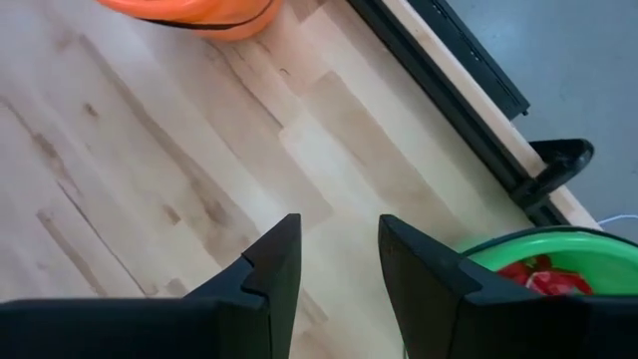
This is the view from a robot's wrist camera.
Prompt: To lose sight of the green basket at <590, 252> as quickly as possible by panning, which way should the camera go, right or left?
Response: left

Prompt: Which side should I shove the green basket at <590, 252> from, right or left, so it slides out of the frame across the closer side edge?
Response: left

